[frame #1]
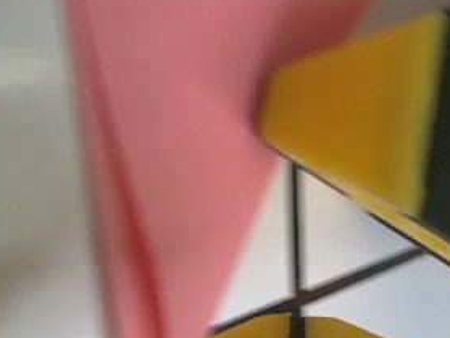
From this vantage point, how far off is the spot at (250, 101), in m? Approximately 0.131 m.
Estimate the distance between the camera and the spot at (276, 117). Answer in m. Approximately 0.126 m.
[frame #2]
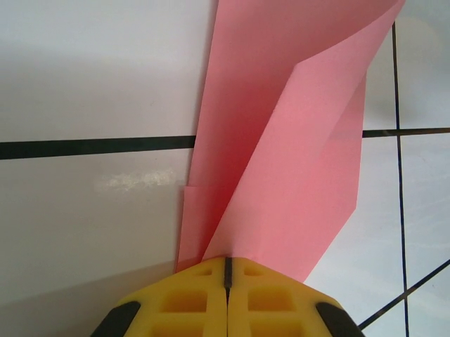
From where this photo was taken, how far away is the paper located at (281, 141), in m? Approximately 0.099 m.
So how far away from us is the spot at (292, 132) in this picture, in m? Approximately 0.101 m.
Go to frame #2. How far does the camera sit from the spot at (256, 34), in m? Approximately 0.099 m.
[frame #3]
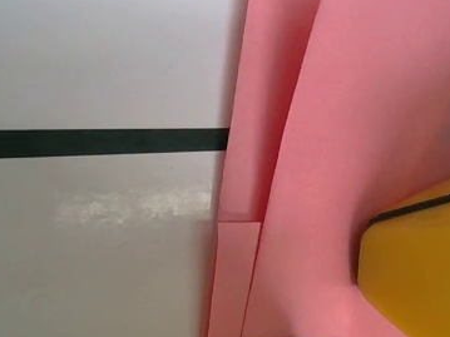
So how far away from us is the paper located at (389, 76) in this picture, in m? Approximately 0.103 m.
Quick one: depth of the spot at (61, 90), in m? Approximately 0.078 m.
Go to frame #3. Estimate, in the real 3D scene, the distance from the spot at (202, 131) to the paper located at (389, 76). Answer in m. Approximately 0.043 m.
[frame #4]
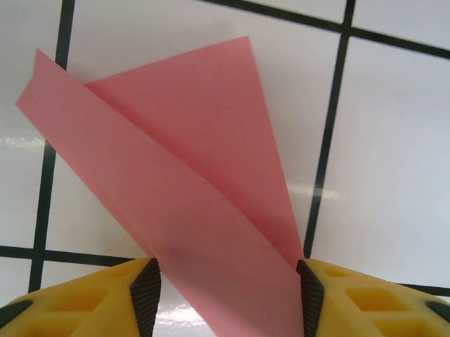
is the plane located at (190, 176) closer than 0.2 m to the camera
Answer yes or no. Yes.
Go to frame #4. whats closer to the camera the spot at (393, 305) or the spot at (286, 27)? The spot at (393, 305).
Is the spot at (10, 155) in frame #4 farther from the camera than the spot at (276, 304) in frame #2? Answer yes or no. Yes.
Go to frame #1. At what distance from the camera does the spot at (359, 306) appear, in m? Approximately 0.161 m.
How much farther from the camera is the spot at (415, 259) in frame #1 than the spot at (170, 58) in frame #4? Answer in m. 0.075 m.
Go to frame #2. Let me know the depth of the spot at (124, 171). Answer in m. Approximately 0.078 m.
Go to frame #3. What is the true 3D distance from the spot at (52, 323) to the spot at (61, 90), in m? Approximately 0.035 m.
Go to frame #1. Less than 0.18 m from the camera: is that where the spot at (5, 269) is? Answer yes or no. Yes.
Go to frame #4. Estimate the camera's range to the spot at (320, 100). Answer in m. Approximately 0.107 m.
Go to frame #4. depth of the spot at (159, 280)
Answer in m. Approximately 0.097 m.
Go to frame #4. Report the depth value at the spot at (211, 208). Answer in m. Approximately 0.097 m.
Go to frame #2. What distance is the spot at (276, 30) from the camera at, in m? Approximately 0.103 m.
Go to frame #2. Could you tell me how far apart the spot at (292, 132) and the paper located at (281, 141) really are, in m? Approximately 0.007 m.
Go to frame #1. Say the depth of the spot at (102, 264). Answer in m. Approximately 0.116 m.
